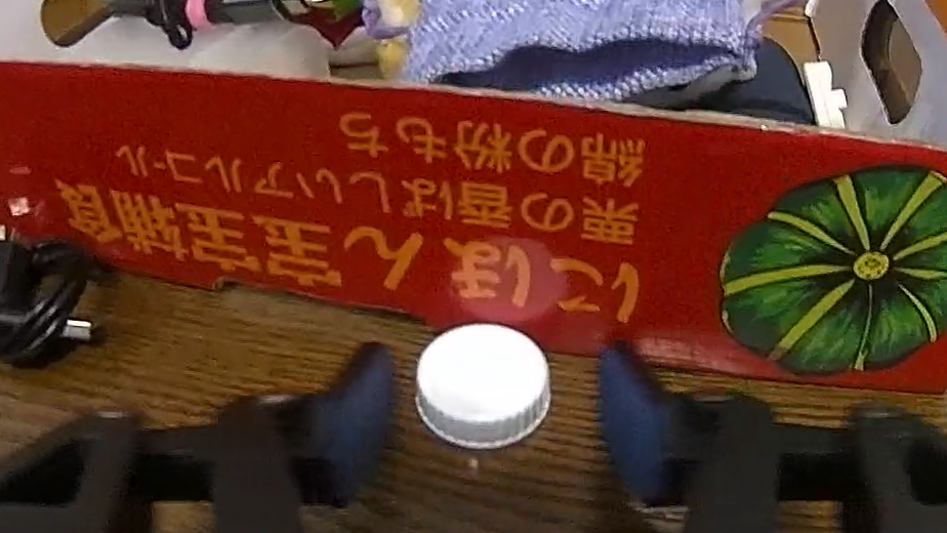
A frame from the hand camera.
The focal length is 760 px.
Hey, how wide's the white bottle cap near x=481, y=379?
Answer: 2.8 centimeters
what is distance between the red cardboard box near x=862, y=254 and the white bottle cap near x=481, y=379
Answer: 8.4 centimeters
Please report the distance between the lens and the red cardboard box near x=862, y=254.
Answer: 14.0 centimeters
